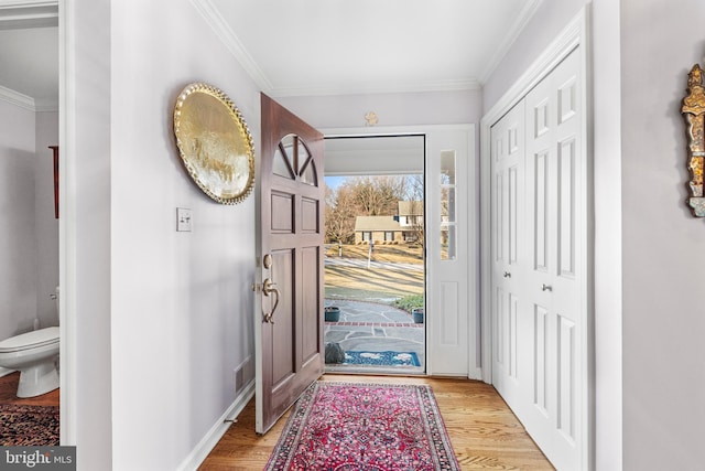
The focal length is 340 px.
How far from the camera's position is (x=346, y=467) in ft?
5.75

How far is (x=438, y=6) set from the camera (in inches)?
74.5

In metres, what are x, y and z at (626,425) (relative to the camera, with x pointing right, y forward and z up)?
(0.97, 1.21, -0.67)

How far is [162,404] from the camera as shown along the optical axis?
151cm

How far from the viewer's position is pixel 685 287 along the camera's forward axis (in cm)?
108

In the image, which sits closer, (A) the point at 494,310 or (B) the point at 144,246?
(B) the point at 144,246

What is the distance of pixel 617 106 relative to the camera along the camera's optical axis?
4.06 feet

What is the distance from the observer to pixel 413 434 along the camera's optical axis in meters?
2.04

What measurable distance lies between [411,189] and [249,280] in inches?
157

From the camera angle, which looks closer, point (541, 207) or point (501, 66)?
point (541, 207)

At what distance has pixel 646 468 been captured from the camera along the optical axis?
1.15 metres

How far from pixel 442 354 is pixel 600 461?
1553 millimetres

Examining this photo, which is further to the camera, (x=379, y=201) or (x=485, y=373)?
(x=379, y=201)

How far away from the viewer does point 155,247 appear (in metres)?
1.47

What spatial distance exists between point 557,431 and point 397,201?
4607mm

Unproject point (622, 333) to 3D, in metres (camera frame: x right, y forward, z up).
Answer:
(0.96, 1.21, -0.35)

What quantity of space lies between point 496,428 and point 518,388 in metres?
0.29

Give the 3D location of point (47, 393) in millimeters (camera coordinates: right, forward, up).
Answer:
(-2391, 2676, -1237)

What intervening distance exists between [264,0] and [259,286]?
158 cm

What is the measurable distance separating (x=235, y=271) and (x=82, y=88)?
1363 mm

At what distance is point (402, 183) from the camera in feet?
19.5

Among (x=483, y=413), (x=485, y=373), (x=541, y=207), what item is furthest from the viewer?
(x=485, y=373)

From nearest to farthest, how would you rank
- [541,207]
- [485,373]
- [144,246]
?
[144,246]
[541,207]
[485,373]
